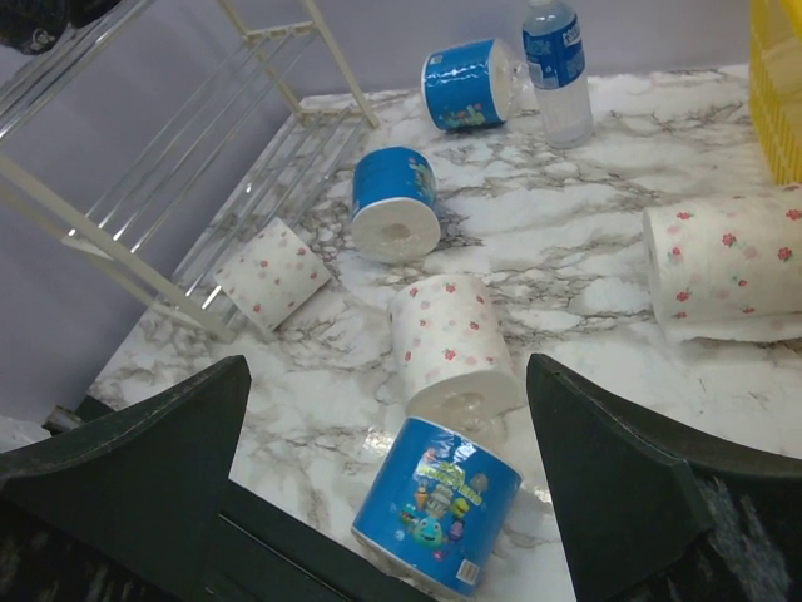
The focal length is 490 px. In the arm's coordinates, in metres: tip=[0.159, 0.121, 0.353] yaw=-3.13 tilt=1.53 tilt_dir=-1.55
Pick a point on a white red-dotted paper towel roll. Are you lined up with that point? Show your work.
White red-dotted paper towel roll: pixel (724, 256)
Going straight down, the gripper lands at: (557, 562)
Error right in the picture ≈ 0.183 m
Error up in the picture ≈ 0.187 m
Picture right, in the arm's axes = (cos(yaw), sin(yaw)) = (cos(-3.13), sin(-3.13)) = (-1.000, -0.012)
Picture up, in the arm's axes = (-sin(yaw), cos(yaw)) = (0.012, -1.000)
Move = error right × picture right + error up × picture up = 0.183 × (-1.000, -0.012) + 0.187 × (0.012, -1.000) = (-0.181, -0.189) m
New position = tip + move = (0.159, 0.121) + (-0.181, -0.189) = (-0.022, -0.068) m
Length of the move = √((-0.181)² + (-0.189)²) = 0.262 m
Lined up (within 0.02 m)? 0.262 ≥ 0.02, so no
